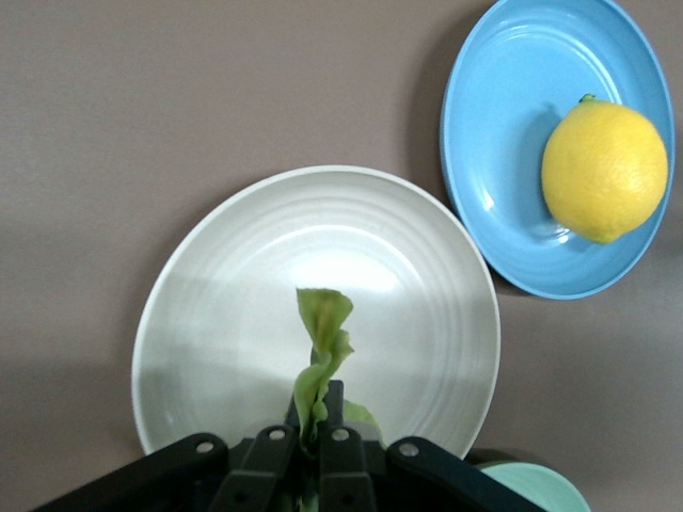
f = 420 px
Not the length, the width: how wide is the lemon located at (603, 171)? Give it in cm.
7.2 centimetres
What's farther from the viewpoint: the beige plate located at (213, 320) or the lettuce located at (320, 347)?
the beige plate
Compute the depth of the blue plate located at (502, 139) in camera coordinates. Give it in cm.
26.2 centimetres
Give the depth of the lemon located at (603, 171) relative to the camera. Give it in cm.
23.2 centimetres
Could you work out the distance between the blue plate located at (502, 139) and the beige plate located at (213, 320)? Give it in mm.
205 millimetres
